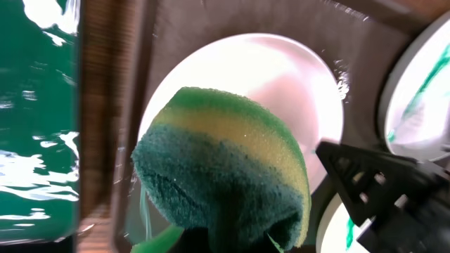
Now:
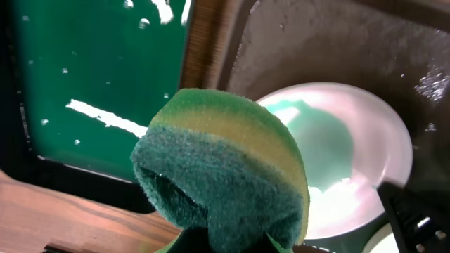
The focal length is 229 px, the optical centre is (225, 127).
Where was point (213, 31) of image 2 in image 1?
[117, 9]
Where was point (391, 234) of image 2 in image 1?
[338, 207]
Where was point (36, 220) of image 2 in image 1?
out of view
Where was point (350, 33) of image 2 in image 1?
[273, 9]
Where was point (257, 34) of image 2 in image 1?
[176, 12]
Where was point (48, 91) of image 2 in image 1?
out of view
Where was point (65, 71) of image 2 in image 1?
out of view
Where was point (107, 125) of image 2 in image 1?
out of view
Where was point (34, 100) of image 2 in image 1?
out of view
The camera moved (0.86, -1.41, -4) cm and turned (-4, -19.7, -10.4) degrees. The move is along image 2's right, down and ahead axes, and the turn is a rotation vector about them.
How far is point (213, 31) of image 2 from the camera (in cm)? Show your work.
Same point in image 1: (117, 9)
Lens distortion: small
With the camera's turn undone = (117, 9) rotated by (4, 19.7, 10.4) degrees = (223, -12)
Shift in y = -12 − 31 = -43 px
Pixels from centre = -12 − 127 = -139 px
Depth = (focal length × move down − pixels from centre × move ahead) ÷ shift = (229 × (-1.41) − (-139) × (-4)) ÷ (-43) = (-322.89 − 556) ÷ (-43) = -878.89 ÷ (-43) = 20.4 cm
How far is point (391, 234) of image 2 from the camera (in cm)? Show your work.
Same point in image 1: (338, 207)
Lens distortion: small
With the camera's turn undone = (338, 207) rotated by (4, 19.7, 10.4) degrees = (434, 240)
Shift in x = 434 − 391 = 43 px
Pixels from centre = 434 − 225 = 209 px
Depth = (focal length × move right − pixels from centre × move ahead) ÷ shift = (229 × 0.86 − 209 × (-4)) ÷ 43 = (196.94 − (-836)) ÷ 43 = 1032.94 ÷ 43 = 24.0 cm
